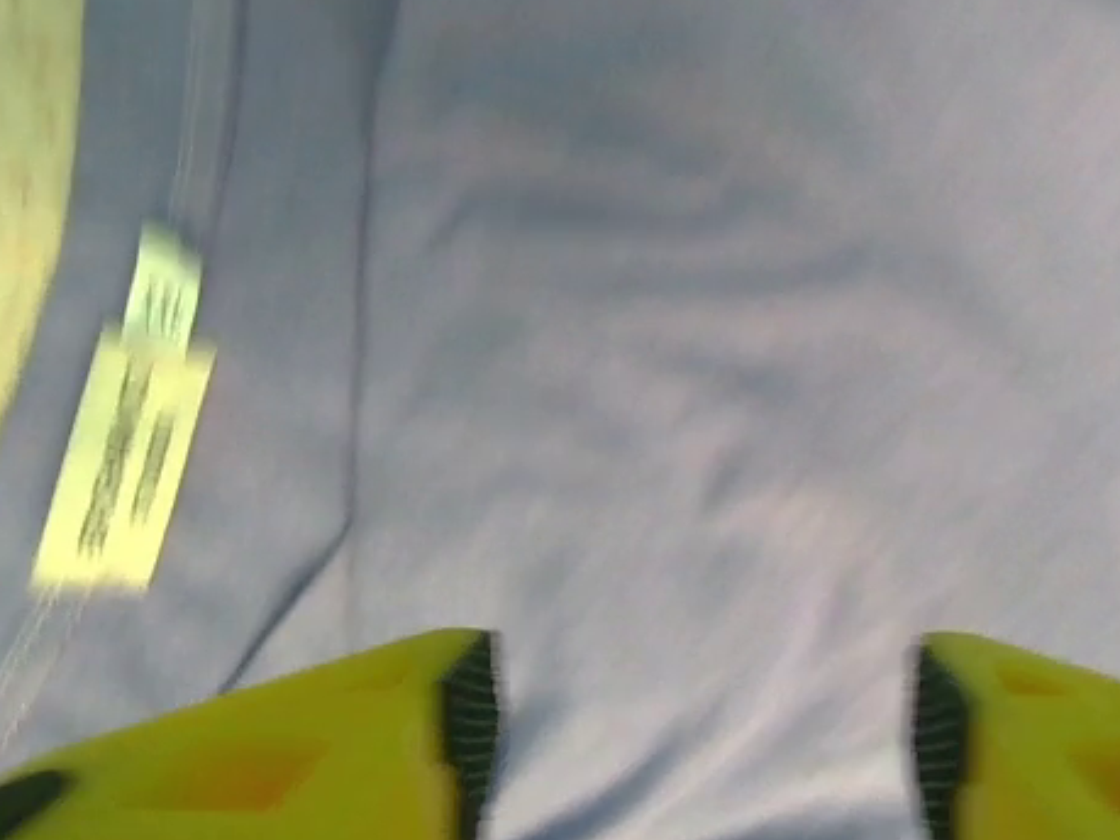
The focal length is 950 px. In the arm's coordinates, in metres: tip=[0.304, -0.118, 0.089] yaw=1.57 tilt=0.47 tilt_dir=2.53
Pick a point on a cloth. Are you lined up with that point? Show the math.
Cloth: pixel (760, 269)
Spot straight below the gripper: (574, 484)
Offset right in the image ≈ 0.034 m
Offset up in the image ≈ 0.038 m
Image right, in the arm's axes = (cos(yaw), sin(yaw)) = (cos(1.57), sin(1.57)) = (0.001, 1.000)
Image up, in the arm's axes = (-sin(yaw), cos(yaw)) = (-1.000, 0.001)
Move = offset right × image right + offset up × image up = 0.034 × (0.001, 1.000) + 0.038 × (-1.000, 0.001) = (-0.038, 0.034) m
New position = tip + move = (0.304, -0.118) + (-0.038, 0.034) = (0.266, -0.084) m
Distance to move = √((-0.038)² + 0.034²) = 0.051 m
Lined up (within 0.02 m)? 0.051 ≥ 0.02, so no
